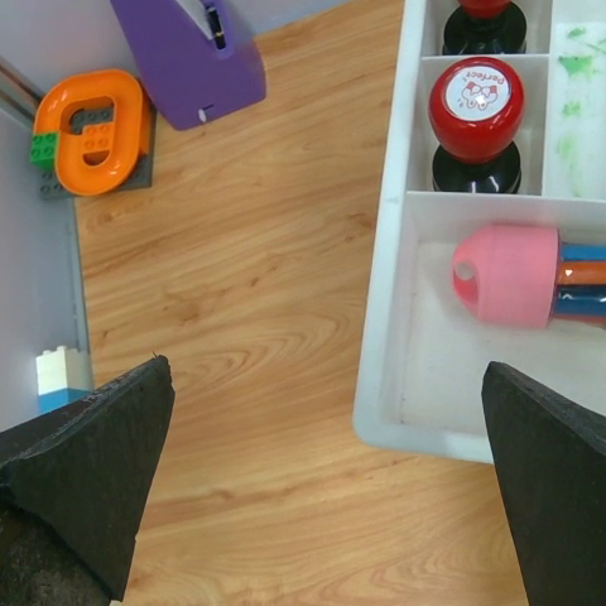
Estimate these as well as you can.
Operator: Which way, right or left in the camera view, would the purple stapler need to slide to close the horizontal gap with the pink cap near (505, 259)?
Robot: right
Operator: With only rightward moves allowed in the camera's view, which of the purple stapler or the pink cap near (505, 259) should be moved to close the gap between them?
Robot: the purple stapler
Operator: Which wording, closer to or farther from, turns 'the pink cap near (505, 259) is ___ the lens than the purple stapler' into an incorrect statement?
Robot: farther from
Operator: If the camera fired its flash, would the pink cap near (505, 259) catch more of that light than the purple stapler?
Robot: yes
